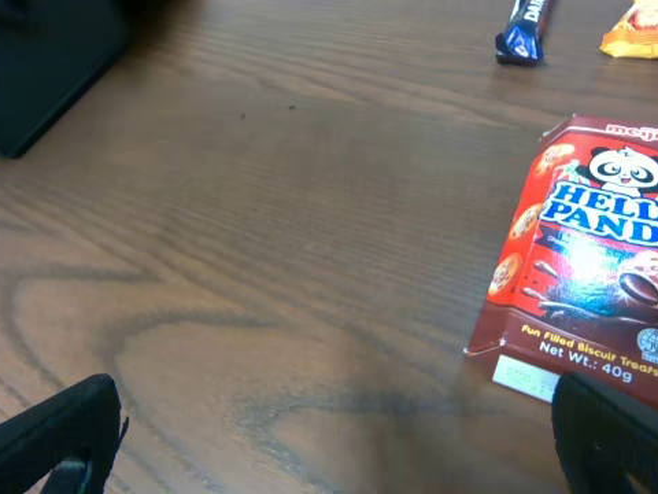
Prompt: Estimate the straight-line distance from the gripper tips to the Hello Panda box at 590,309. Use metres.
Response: roughly 0.123 metres

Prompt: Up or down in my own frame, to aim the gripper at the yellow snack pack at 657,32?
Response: up

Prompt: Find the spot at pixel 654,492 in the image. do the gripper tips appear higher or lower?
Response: higher

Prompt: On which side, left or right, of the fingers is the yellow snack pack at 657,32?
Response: right

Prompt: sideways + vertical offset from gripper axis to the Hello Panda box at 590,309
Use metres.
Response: right by 0.098 metres and down by 0.020 metres

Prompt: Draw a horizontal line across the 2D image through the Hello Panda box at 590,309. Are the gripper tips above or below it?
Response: below

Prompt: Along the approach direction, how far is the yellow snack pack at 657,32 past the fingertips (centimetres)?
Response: roughly 25.3 centimetres

